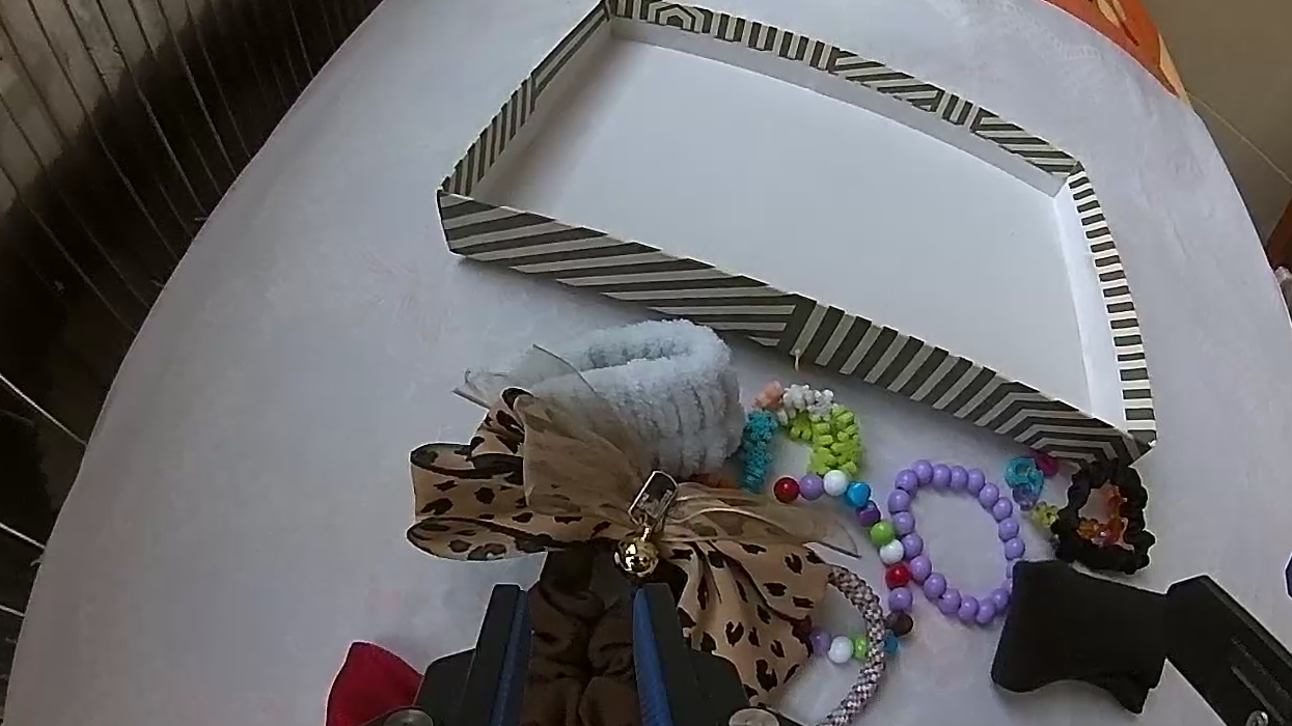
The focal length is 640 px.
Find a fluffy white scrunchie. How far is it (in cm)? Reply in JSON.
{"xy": [666, 378], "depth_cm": 18.8}
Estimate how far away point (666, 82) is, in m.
0.34
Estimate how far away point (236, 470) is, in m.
0.23
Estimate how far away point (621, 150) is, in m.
0.31
